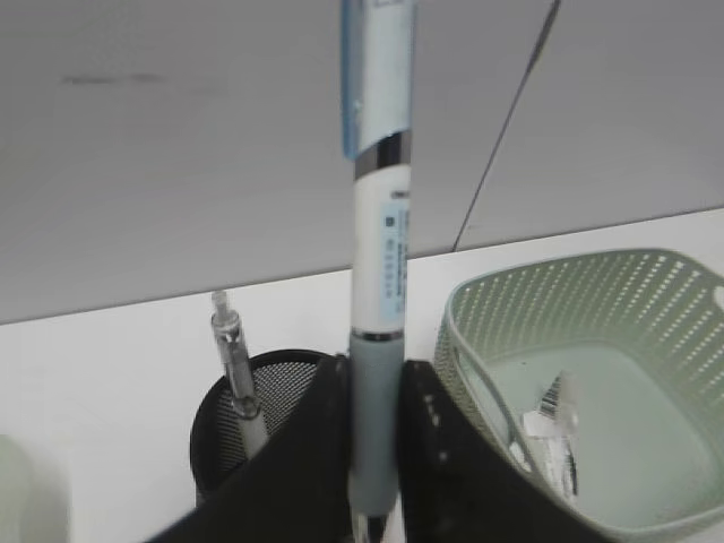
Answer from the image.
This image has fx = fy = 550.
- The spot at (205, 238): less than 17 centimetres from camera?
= Nope.
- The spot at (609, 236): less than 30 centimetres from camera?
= Nope.
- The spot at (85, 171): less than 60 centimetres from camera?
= Yep.
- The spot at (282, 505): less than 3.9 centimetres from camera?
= Nope.
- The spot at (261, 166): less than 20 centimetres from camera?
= Nope.
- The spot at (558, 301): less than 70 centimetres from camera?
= Yep.
